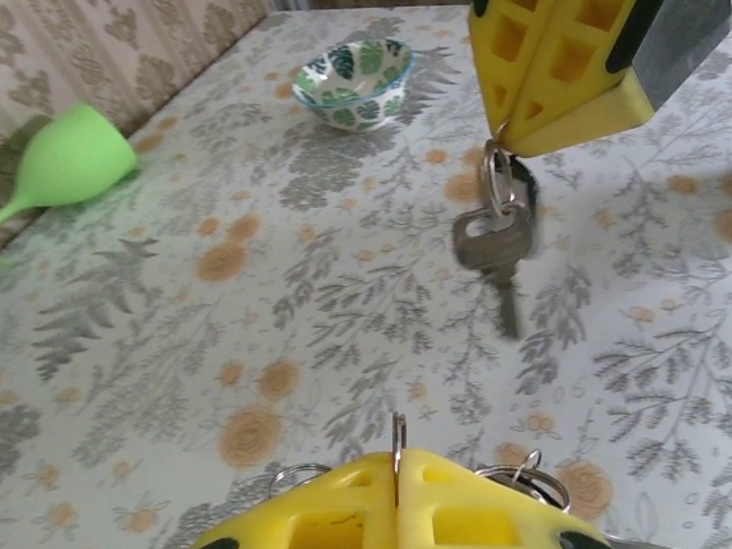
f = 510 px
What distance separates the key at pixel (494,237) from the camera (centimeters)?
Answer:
About 15.1 centimeters.
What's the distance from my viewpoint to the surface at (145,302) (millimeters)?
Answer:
I'd say 440 millimeters.
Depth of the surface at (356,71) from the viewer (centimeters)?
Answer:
Close to 55.5 centimeters.
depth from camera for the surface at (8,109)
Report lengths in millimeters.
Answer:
Depth: 551 millimeters.
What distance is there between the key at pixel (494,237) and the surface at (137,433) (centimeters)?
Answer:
The distance is about 30.4 centimeters.
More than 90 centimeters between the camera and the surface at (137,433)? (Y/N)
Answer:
N
